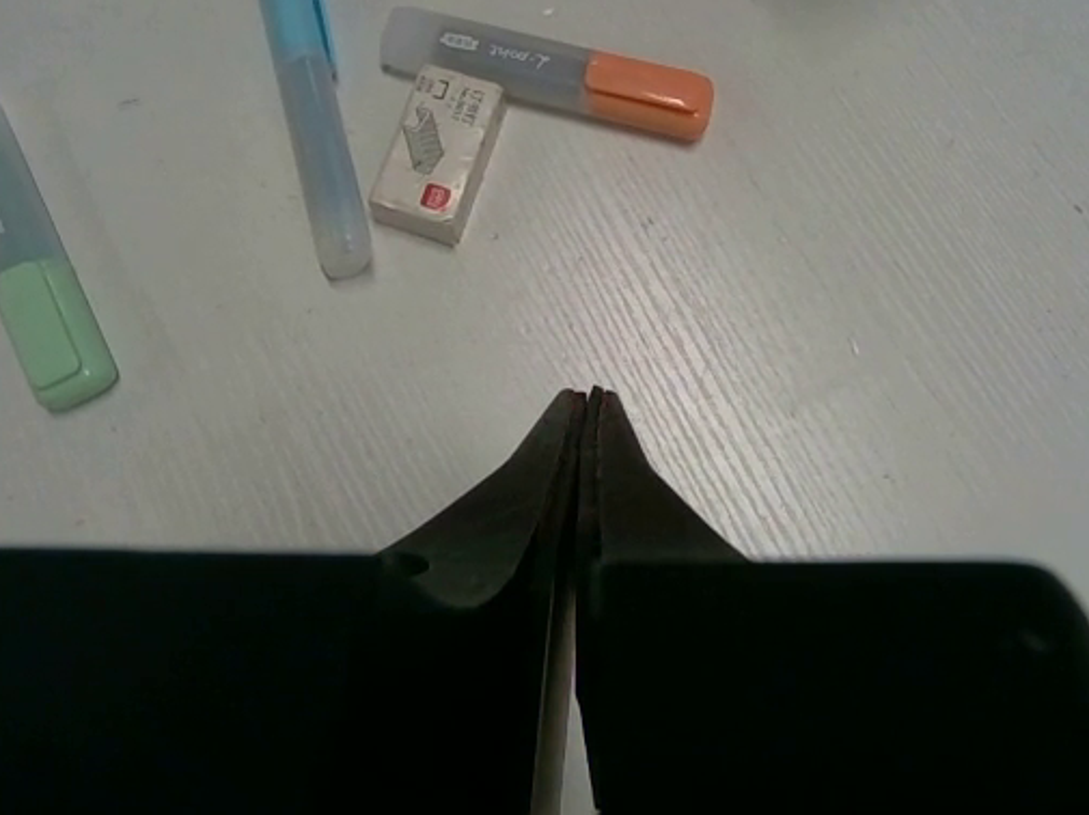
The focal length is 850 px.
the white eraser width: 0.031 meters
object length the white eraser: 0.056 meters
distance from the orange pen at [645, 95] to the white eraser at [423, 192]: 0.083 meters
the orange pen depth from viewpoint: 0.291 meters
